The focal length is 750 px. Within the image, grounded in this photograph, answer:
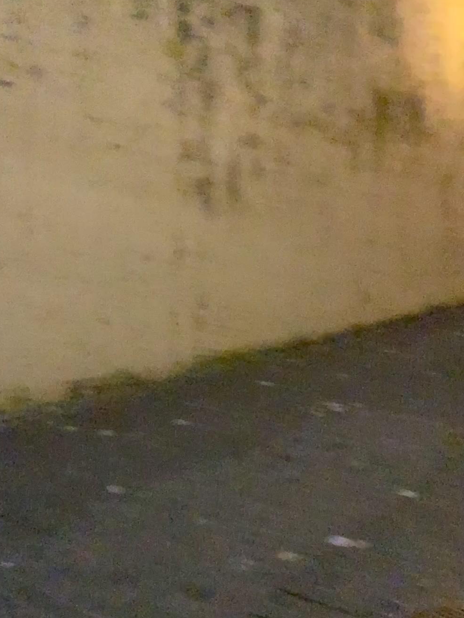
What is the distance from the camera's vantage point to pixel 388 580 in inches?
123

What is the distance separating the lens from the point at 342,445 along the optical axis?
4.80 metres

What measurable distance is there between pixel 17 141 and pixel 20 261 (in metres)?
0.78

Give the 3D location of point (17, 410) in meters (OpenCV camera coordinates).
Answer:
(-1.42, 0.67, 4.95)

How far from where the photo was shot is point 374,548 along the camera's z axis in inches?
135

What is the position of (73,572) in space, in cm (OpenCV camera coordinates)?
(-65, 108, 306)

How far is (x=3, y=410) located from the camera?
4.91 m

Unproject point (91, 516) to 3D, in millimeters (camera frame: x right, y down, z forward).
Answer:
(-679, 1004, 3621)

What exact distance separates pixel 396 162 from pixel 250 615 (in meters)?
2.81

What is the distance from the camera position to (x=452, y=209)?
3846mm

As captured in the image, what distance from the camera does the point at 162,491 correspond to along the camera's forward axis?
3978mm

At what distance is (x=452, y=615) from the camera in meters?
2.85

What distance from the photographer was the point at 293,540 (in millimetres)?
3481

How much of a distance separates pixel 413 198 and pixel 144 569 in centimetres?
253

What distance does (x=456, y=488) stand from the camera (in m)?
4.23
